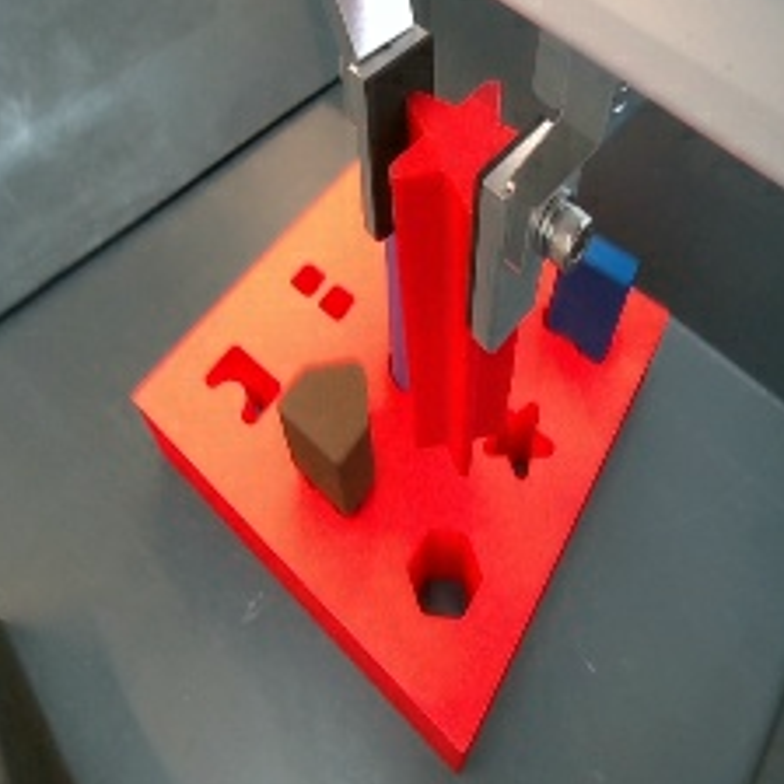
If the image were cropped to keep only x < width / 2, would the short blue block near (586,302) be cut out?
yes
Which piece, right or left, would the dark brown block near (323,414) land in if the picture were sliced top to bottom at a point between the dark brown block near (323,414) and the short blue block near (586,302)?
left
